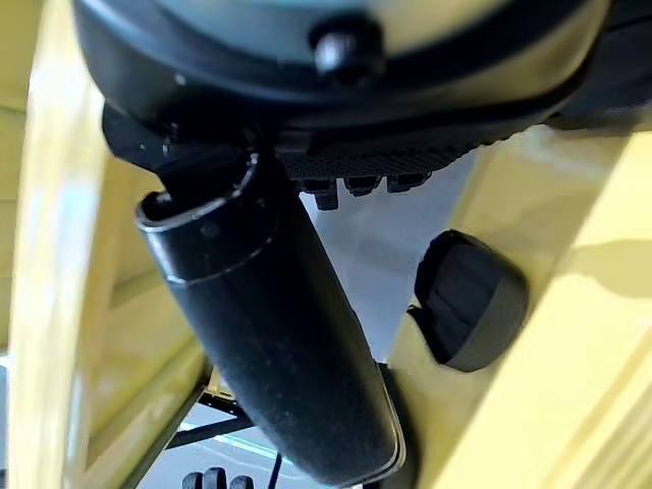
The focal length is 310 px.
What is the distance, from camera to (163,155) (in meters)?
0.061

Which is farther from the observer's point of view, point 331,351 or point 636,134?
point 636,134

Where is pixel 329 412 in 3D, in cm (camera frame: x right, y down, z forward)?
(0.1, 4.2, 8.2)

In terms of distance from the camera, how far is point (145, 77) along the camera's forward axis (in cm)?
5.2

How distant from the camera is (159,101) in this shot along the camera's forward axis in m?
0.055

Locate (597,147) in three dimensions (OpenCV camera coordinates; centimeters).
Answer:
(24.5, -9.5, 27.8)

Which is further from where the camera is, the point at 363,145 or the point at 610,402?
the point at 610,402

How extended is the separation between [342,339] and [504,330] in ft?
0.977

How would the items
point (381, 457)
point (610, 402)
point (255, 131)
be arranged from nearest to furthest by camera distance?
point (255, 131) < point (381, 457) < point (610, 402)

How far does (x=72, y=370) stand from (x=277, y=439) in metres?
0.250

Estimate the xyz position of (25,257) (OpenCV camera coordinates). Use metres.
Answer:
(-0.218, 0.003, 0.223)

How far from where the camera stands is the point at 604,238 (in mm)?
242

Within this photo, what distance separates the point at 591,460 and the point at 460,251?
0.233m

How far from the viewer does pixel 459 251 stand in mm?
395

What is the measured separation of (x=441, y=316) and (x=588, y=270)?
17.1 cm

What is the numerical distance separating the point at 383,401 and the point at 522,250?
31.5cm

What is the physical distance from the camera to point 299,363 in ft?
0.240

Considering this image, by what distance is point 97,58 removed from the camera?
2.04 inches

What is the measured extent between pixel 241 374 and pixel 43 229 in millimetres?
235

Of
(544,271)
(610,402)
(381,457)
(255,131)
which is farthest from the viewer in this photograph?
(544,271)

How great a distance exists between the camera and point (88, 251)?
0.218m

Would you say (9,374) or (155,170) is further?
(9,374)

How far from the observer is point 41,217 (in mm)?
215
